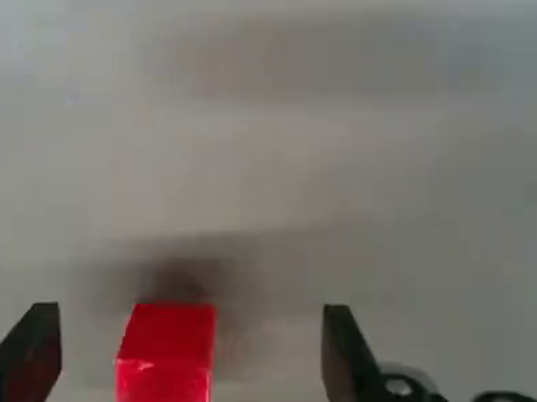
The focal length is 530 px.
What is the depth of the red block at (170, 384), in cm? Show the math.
True size ≈ 2.9 cm
Endpoints: (115, 380), (210, 387)
Size in pixels = sqrt((210 - 115)^2 + (387 - 380)^2) = 95 px
Depth = focal length * true size / size in pixels = 530 * 2.9 / 95 = 16.2 cm
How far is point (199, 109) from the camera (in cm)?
17.7
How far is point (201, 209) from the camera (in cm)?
18.5
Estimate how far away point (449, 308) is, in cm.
19.3
